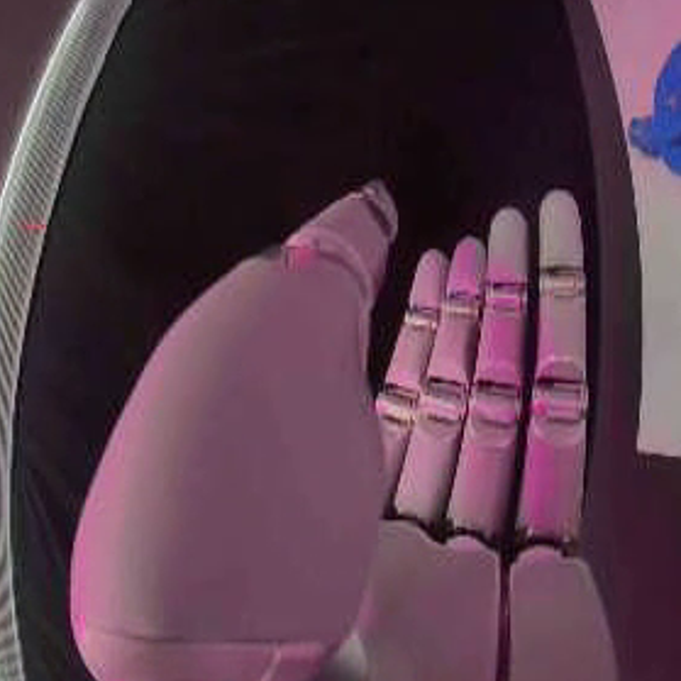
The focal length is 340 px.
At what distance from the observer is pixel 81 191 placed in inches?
31.99

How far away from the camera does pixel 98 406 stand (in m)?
0.652

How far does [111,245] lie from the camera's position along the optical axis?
71.2 centimetres

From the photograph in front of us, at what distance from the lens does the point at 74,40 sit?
838mm

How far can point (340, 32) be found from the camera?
61.4cm

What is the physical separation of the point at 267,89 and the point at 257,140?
11.6 cm

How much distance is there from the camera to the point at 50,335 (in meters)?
0.757

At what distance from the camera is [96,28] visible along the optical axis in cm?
90.5

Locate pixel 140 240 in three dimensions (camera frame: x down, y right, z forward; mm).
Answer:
(-186, -468, 677)

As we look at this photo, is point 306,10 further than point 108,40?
No

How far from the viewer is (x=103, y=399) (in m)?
0.650

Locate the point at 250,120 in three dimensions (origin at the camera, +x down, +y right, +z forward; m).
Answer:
(-0.376, -0.191, 0.632)

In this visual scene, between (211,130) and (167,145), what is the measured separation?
145 millimetres

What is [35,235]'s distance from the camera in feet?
2.723

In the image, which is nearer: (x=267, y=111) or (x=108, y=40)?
(x=267, y=111)

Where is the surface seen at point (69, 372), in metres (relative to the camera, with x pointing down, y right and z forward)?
(0.076, -0.719, 0.703)

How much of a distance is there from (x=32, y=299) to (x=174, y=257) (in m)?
0.732

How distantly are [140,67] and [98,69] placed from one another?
367 millimetres

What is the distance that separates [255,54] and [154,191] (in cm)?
36.3

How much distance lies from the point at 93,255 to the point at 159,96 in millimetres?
409
